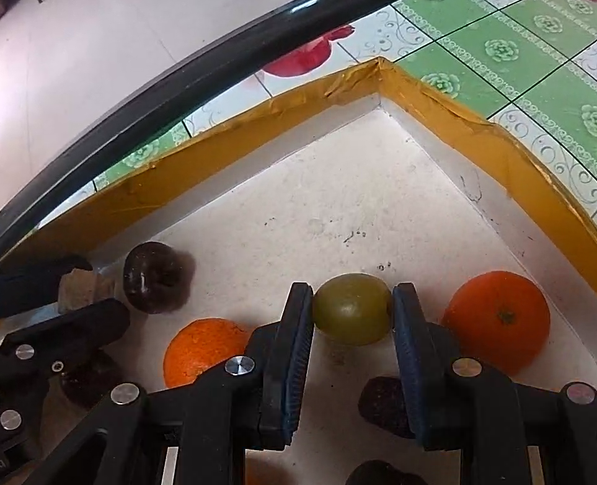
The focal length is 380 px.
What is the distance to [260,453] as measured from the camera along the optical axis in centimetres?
12.1

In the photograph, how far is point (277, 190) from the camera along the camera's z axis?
159 mm

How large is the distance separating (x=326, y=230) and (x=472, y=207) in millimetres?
58

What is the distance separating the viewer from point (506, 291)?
0.10 meters

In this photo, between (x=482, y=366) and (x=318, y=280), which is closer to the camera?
(x=482, y=366)

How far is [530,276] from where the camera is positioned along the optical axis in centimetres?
12.2

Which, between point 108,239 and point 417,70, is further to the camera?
point 417,70

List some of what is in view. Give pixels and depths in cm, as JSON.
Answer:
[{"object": "small green fruit", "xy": [351, 309], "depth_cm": 11.5}, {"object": "shallow tray", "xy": [532, 181], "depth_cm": 9.9}]

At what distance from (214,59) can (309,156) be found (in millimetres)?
89

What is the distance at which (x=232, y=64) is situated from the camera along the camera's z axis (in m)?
0.19

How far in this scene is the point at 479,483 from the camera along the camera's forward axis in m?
0.05

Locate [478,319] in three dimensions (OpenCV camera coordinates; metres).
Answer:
(0.051, 0.024, 0.100)

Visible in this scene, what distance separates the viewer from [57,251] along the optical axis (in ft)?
0.47

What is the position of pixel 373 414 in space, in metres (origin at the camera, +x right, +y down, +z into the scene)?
(0.022, 0.055, 0.111)

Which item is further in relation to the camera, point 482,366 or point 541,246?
point 541,246

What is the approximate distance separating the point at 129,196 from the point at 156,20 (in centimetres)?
187.4

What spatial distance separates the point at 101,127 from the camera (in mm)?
190

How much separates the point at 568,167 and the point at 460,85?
2.61 inches
